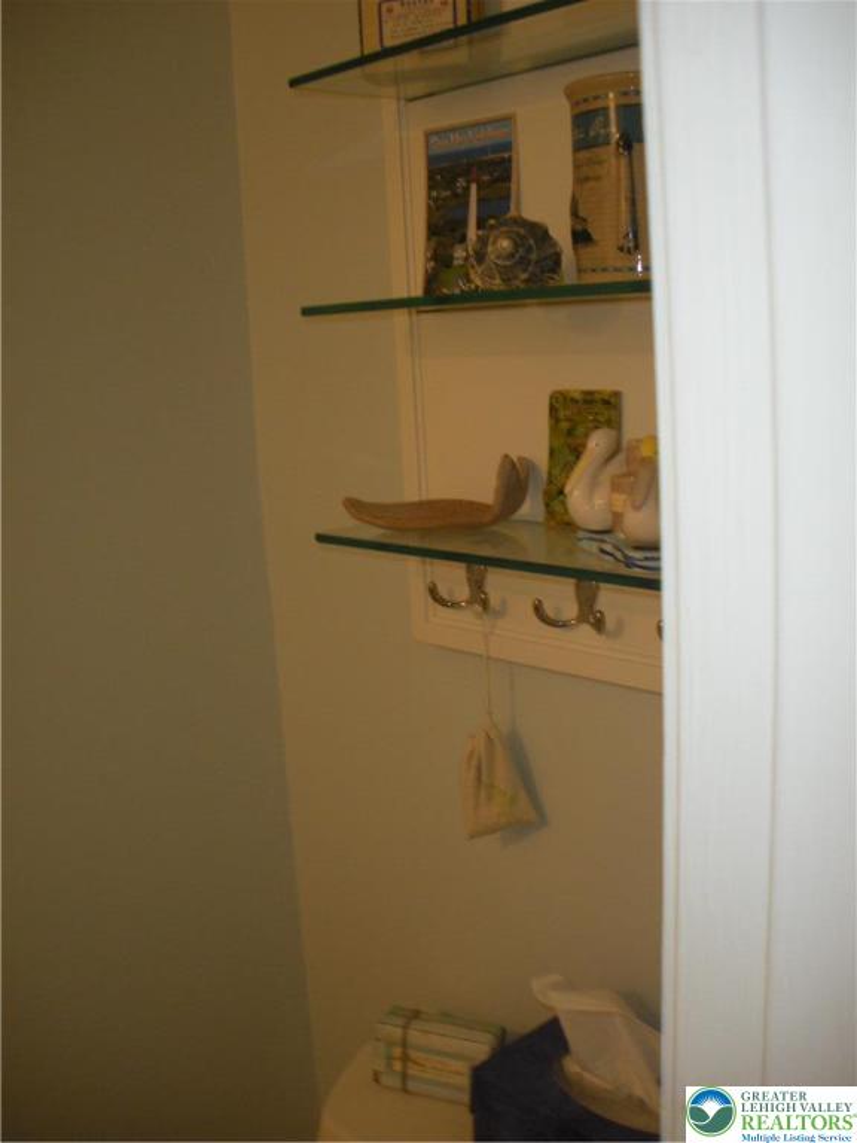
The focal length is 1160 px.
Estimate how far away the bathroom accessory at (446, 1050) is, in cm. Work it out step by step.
Edges: (379, 1020), (500, 1045)
True size ≈ 13.3 cm
Size in the image = √((500 − 379)² + (1045 − 1020)²) = 124 px
Distance = focal length × true size / size in the image = 1160 × 13.3 / 124 = 124.4 cm
